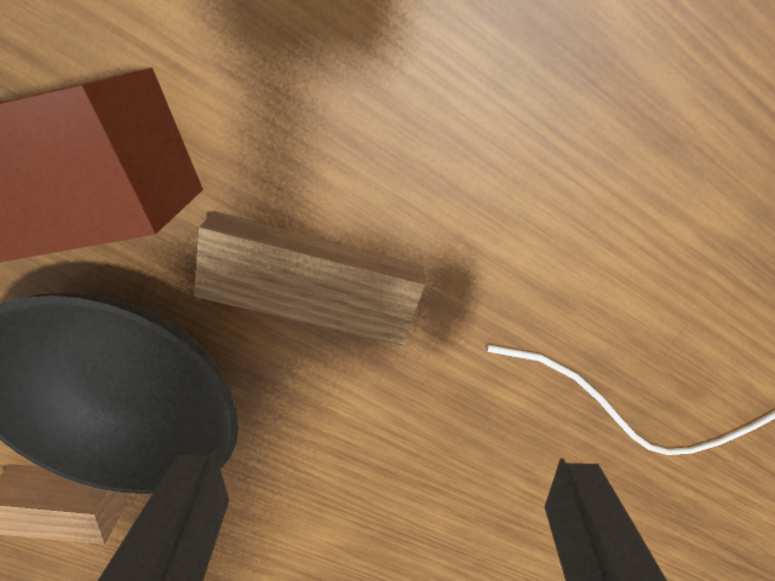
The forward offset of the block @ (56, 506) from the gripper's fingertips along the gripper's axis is 7 cm.
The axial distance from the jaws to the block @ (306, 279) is 8 cm.
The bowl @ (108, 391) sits 17 cm from the gripper's fingertips.
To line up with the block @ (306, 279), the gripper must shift left.
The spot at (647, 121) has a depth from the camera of 15 cm.
